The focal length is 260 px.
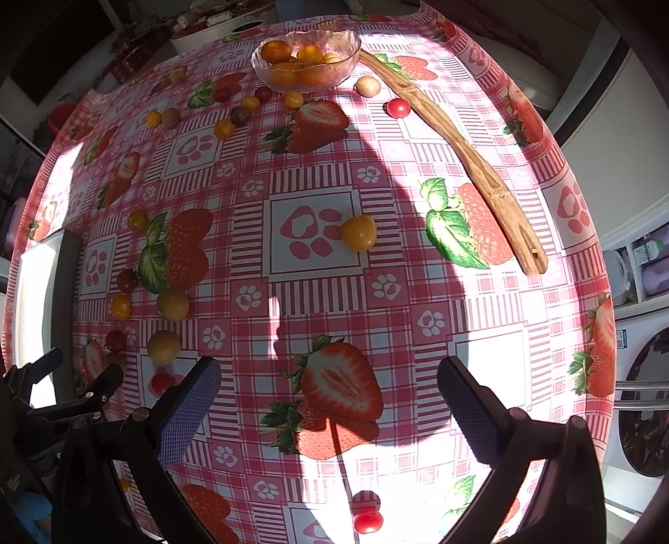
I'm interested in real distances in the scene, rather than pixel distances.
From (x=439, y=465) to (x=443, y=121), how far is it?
0.30 m

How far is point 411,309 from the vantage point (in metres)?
0.17

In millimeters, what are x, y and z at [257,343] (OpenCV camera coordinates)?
(-49, 40, 172)

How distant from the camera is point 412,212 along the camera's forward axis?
0.606ft

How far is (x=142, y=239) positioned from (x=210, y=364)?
0.615ft

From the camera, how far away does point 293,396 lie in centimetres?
16.2

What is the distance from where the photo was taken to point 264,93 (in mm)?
216

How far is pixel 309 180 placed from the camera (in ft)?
0.65

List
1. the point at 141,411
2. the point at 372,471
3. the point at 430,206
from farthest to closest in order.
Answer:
the point at 430,206
the point at 372,471
the point at 141,411

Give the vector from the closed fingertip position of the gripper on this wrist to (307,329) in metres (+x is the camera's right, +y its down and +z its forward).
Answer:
(-0.015, -0.007, 0.042)

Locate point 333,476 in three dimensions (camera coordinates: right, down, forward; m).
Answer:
(0.003, 0.134, 0.146)

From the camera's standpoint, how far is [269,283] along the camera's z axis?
0.594 feet

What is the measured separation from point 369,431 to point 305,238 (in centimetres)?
14.5

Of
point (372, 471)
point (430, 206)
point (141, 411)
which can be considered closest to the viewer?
point (141, 411)

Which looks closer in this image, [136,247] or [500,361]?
[500,361]

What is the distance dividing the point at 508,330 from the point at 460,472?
11.5 centimetres

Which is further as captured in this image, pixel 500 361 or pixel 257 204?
pixel 257 204

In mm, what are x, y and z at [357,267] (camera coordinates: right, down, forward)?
(21, -13, 178)

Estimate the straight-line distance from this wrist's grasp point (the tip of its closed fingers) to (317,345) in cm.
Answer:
4.0

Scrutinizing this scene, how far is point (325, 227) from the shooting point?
7.38 inches

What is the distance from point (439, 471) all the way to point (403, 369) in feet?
0.29

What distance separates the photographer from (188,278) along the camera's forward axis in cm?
18.8

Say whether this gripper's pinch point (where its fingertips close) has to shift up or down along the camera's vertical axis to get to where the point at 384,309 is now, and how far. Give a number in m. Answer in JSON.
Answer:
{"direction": "up", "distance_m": 0.021}

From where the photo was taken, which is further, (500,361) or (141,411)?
(500,361)

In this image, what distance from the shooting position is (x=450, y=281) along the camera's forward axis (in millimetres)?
171

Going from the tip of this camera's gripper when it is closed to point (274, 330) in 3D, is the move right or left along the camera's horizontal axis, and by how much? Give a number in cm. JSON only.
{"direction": "left", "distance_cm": 3.8}

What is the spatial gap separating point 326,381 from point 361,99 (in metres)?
0.27
